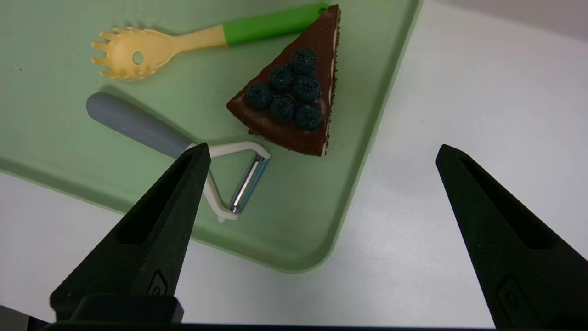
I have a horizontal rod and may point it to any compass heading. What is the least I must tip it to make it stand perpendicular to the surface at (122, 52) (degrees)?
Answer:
61 deg
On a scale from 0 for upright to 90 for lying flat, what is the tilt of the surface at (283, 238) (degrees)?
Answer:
89 deg
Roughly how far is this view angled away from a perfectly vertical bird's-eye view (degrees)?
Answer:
10 deg
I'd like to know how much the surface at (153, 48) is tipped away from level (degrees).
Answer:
15 deg
